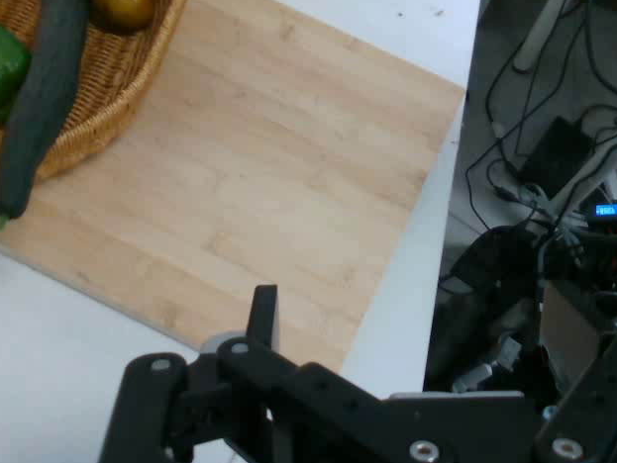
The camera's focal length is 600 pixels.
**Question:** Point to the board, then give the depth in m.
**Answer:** [261, 183], 0.525 m

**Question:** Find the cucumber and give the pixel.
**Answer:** [39, 104]

